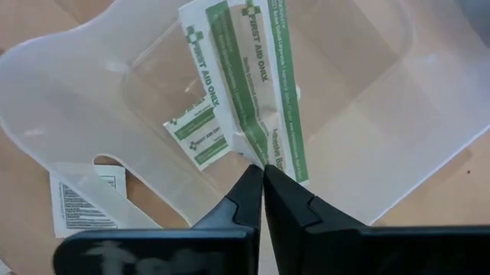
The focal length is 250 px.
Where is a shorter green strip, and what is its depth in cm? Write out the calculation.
Pixel: (195, 137)
Edges: (185, 110), (218, 158)
Size in pixels = sqrt((218 - 185)**2 + (158 - 110)**2) = 58 px
Physical size ~ 3.9 cm
Depth = focal length * physical size / size in pixels = 250 * 3.9 / 58 = 16.8 cm
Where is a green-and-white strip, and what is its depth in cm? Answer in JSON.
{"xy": [264, 156], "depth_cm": 10.9}
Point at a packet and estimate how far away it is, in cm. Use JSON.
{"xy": [74, 211], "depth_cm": 17.4}
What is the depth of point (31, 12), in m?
0.146
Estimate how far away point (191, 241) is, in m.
0.033
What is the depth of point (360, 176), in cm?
18.9
